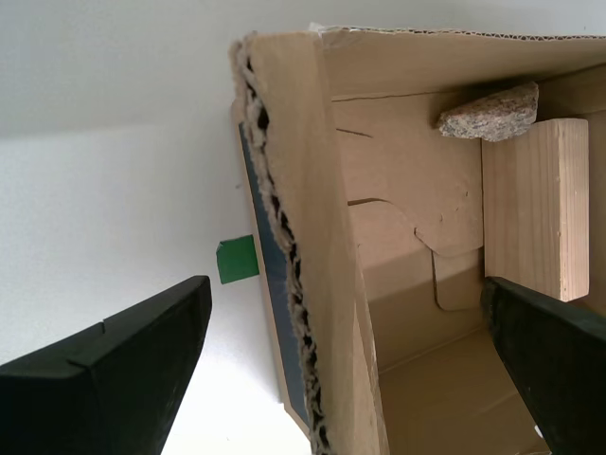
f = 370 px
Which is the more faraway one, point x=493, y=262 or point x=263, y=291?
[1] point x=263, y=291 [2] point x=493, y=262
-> 2
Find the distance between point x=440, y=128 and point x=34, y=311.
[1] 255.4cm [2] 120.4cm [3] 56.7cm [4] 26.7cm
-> 4
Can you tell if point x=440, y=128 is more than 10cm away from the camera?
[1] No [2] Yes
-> 2
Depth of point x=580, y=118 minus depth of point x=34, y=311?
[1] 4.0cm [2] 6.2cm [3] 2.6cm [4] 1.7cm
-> 2
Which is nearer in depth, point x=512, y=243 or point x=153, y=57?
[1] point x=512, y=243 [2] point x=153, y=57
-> 2
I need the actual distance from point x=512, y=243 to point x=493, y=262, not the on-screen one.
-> 2.4cm
